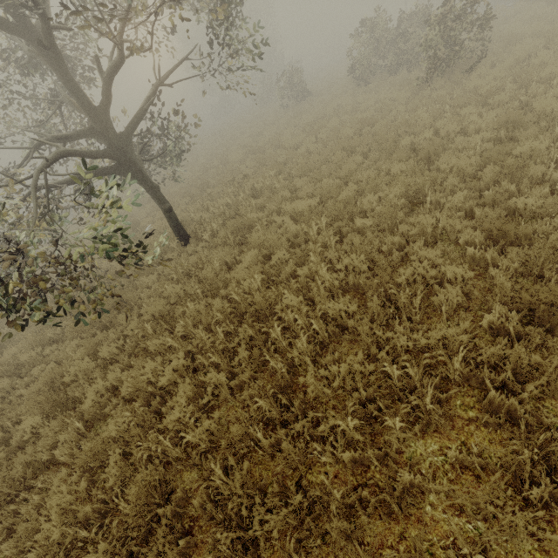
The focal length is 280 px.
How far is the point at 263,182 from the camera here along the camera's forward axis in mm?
10438

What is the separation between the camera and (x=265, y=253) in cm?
726

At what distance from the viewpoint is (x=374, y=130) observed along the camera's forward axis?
10852mm

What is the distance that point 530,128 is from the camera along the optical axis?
20.0 feet

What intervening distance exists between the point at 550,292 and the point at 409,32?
63.0 ft

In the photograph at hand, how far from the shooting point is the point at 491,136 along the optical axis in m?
7.05

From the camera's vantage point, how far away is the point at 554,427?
2.81 metres

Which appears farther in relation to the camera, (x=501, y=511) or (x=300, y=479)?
(x=300, y=479)

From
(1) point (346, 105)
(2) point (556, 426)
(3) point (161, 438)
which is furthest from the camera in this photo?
(1) point (346, 105)

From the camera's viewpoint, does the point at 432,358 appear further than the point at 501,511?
Yes

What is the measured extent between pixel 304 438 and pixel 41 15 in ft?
31.1

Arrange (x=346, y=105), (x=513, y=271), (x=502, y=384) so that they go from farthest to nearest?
(x=346, y=105), (x=513, y=271), (x=502, y=384)

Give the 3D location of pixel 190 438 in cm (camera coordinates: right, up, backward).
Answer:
(-121, -218, -380)

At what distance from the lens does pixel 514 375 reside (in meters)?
3.21

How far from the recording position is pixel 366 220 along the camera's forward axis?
6.28 metres

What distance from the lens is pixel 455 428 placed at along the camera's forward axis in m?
3.13

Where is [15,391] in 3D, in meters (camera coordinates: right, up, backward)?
(-6.55, -2.78, -6.93)

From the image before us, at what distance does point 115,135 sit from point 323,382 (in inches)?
349

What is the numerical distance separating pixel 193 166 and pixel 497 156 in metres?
19.3

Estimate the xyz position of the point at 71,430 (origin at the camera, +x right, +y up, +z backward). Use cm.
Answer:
(-372, -272, -501)

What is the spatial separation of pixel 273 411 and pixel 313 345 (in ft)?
3.70

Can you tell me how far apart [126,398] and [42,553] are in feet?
6.67

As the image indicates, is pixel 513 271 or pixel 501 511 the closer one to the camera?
pixel 501 511
